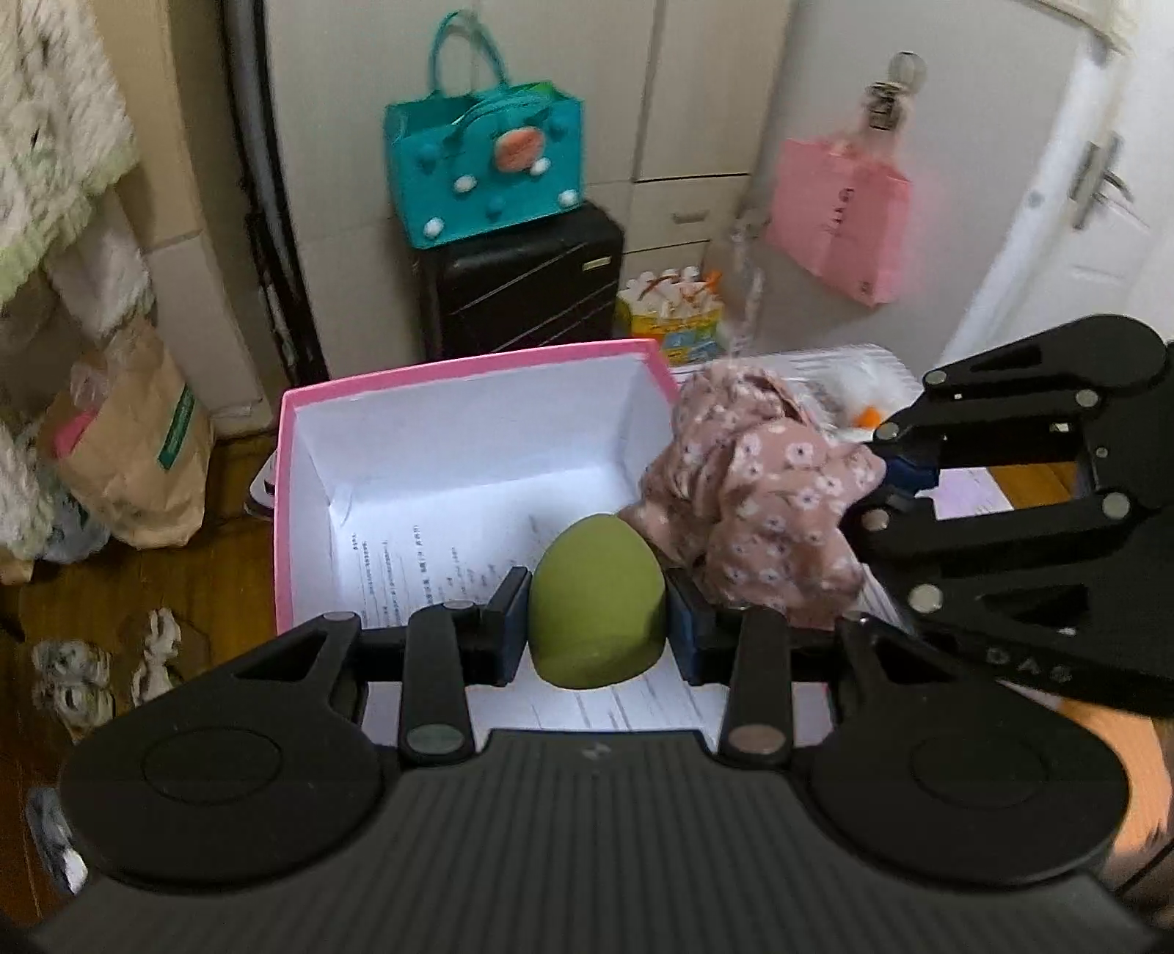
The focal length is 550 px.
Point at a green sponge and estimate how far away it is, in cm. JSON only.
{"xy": [596, 591], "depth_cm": 13.8}
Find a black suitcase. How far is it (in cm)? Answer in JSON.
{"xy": [540, 282], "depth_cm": 86.1}
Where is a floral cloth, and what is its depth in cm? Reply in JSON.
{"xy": [748, 494], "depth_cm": 12.3}
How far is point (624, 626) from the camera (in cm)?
13.2
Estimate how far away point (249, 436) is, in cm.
112.9
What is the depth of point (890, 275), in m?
0.883
